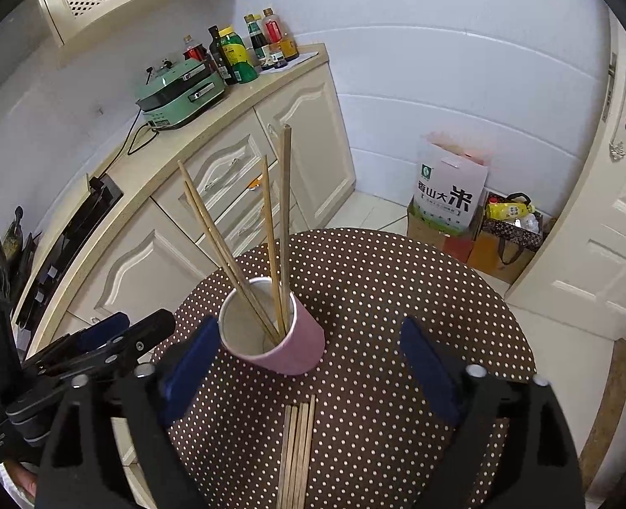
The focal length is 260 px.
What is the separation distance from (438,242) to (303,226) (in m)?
0.589

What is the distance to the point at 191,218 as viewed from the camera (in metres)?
0.665

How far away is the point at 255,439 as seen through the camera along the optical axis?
0.243 m

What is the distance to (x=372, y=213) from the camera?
1.262 metres

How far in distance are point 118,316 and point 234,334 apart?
11.4cm

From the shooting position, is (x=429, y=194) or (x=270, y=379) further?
(x=429, y=194)

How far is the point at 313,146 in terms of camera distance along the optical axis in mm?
944

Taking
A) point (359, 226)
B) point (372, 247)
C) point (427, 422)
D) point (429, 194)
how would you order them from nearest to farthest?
point (427, 422) → point (372, 247) → point (429, 194) → point (359, 226)

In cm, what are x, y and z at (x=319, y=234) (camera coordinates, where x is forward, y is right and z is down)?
(38.7, 0.9, -3.0)

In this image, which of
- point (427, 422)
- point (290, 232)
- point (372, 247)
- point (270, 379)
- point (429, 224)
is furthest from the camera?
point (290, 232)

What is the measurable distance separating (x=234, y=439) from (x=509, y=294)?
1.023 meters

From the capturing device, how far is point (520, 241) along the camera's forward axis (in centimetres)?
66.7

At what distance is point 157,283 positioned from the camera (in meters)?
0.645

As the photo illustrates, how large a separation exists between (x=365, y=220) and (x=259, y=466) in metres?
1.161

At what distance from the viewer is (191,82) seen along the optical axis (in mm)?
566

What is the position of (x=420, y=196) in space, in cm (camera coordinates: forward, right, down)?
(88.0, 40.3, -21.6)

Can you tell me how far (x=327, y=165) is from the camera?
107.1 centimetres

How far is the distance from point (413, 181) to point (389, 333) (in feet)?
3.112

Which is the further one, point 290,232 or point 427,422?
point 290,232

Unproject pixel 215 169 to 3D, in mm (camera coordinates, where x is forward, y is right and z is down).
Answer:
(663, -277, -242)

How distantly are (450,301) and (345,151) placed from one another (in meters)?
1.005

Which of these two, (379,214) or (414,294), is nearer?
(414,294)

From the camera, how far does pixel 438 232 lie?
0.938 metres
